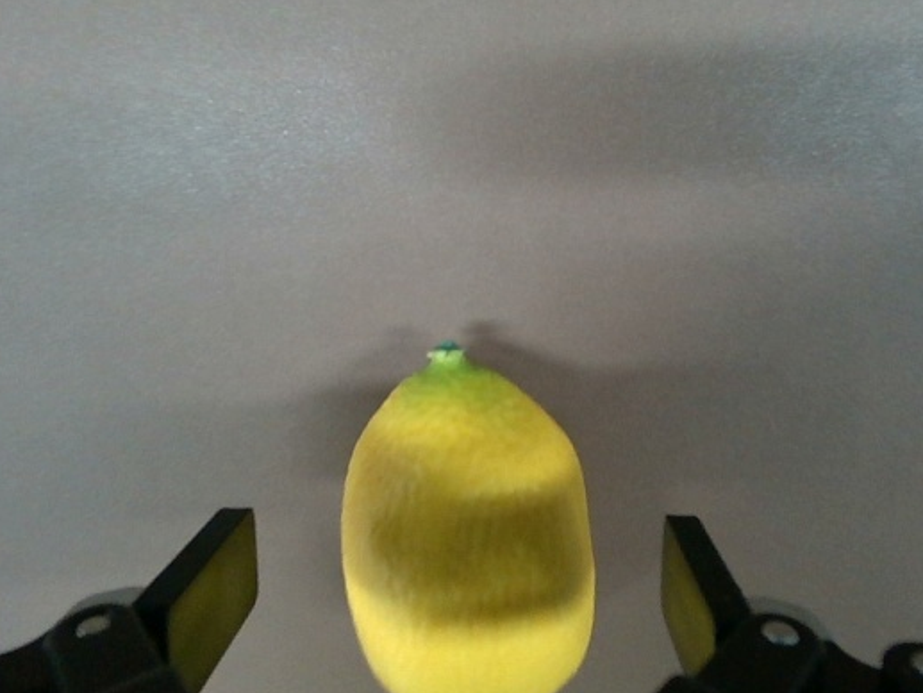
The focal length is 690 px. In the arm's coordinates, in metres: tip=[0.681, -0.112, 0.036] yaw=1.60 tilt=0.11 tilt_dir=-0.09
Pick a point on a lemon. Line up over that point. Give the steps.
Lemon: at (468, 551)
Where the gripper would land: (460, 548)
Offset right in the picture ≈ 0.003 m
Offset up in the picture ≈ 0.010 m
Picture right, in the arm's axes = (cos(yaw), sin(yaw)) = (cos(1.60), sin(1.60)) = (-0.029, 1.000)
Picture up, in the arm's axes = (-sin(yaw), cos(yaw)) = (-1.000, -0.029)
Move = offset right · picture right + offset up · picture up = 0.003 · (-0.029, 1.000) + 0.010 · (-1.000, -0.029) = (-0.010, 0.003) m
Goal = tip + move = (0.681, -0.112) + (-0.010, 0.003) = (0.671, -0.109) m
Length of the move = √((-0.010)² + 0.003²) = 0.010 m
Lined up already (within 0.02 m)? 0.010 < 0.02, so yes
